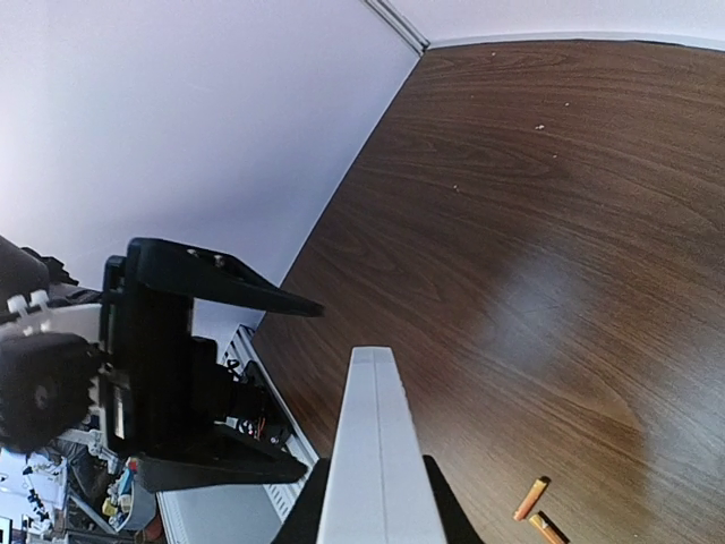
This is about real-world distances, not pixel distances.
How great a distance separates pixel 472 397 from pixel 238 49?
655mm

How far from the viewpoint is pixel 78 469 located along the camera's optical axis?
237.5cm

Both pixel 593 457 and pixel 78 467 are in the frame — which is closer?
pixel 593 457

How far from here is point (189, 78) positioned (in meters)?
0.56

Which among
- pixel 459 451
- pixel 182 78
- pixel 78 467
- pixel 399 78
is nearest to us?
pixel 459 451

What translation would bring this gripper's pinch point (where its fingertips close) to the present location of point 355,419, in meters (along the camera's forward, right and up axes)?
(0.003, -0.005, 0.015)

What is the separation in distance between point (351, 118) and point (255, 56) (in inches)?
9.13

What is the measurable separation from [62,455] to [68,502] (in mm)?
432

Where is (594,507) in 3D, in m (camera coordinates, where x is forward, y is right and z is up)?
(0.240, 0.189, -0.199)

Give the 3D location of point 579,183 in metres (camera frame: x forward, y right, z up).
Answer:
(0.369, 0.231, 0.095)

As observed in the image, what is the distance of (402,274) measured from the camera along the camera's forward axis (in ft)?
1.67

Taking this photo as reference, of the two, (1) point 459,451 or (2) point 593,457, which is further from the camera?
(1) point 459,451

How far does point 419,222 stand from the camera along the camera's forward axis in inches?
20.66

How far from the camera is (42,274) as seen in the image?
0.16m

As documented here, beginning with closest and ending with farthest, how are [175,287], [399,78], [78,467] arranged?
[175,287]
[399,78]
[78,467]

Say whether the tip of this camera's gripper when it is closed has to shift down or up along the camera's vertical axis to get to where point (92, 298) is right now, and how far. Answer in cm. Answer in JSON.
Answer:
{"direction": "up", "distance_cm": 3.8}

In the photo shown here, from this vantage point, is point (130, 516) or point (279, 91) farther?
point (130, 516)

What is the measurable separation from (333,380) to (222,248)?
345 millimetres

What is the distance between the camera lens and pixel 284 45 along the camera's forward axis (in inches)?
24.32

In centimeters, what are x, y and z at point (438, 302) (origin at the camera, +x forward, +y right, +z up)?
(45.0, 8.4, -3.8)

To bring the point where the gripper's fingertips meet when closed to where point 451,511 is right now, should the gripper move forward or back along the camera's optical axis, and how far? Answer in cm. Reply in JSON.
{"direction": "back", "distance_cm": 2.7}

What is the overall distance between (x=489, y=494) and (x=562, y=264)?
23.7 centimetres

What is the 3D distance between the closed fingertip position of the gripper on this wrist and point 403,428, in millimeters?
18

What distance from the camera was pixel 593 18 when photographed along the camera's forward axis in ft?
1.31

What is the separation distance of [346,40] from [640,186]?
606mm

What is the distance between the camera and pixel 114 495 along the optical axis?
4.548 ft

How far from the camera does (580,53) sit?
42.2cm
